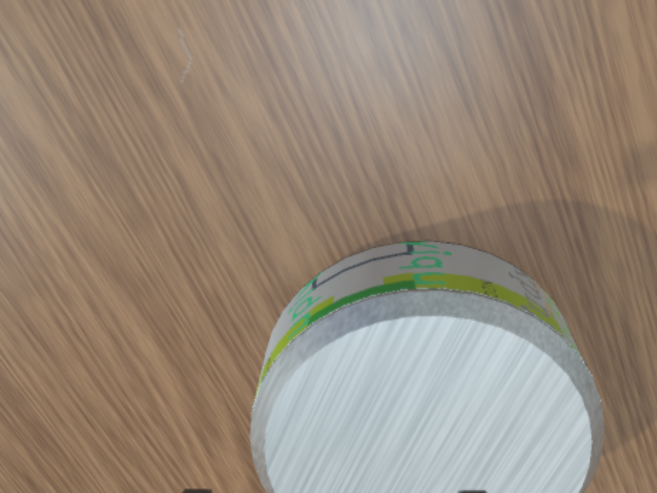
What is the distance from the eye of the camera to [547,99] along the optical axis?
17.0cm

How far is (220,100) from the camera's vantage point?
0.572 feet

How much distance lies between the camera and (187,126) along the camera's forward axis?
177mm

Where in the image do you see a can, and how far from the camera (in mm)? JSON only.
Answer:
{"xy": [422, 405], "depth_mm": 165}

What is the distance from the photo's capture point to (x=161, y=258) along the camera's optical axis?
193 millimetres

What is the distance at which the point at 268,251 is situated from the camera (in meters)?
0.19

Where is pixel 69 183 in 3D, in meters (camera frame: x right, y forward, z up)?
(-0.065, 0.185, 0.016)

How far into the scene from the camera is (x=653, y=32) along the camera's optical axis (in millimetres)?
163

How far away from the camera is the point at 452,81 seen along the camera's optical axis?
0.17 m

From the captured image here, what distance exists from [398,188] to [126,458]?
118 mm

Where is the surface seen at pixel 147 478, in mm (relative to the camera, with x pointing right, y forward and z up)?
(-56, 224, -71)

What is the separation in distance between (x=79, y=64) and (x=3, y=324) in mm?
78

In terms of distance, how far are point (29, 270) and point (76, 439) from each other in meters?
0.06

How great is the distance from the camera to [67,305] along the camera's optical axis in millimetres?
200

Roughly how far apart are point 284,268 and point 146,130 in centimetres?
4.9
